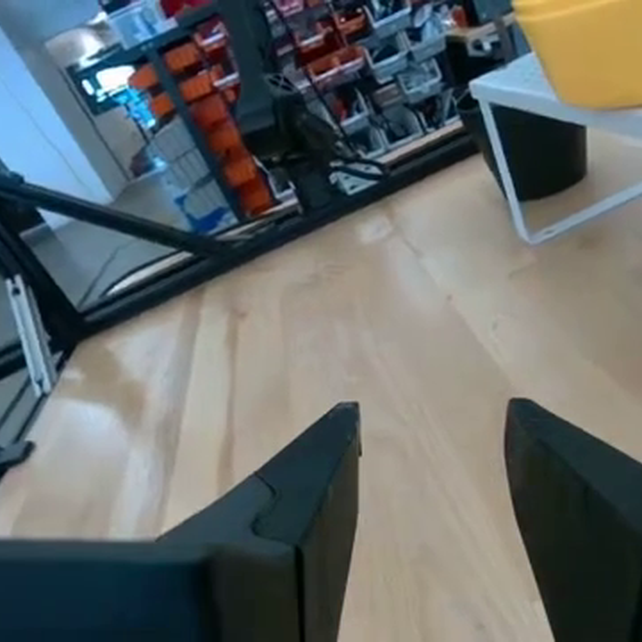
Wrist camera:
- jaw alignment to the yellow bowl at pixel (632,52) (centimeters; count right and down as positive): [9.1, -7.7]
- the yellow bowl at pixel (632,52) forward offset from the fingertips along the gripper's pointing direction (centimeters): 15.2
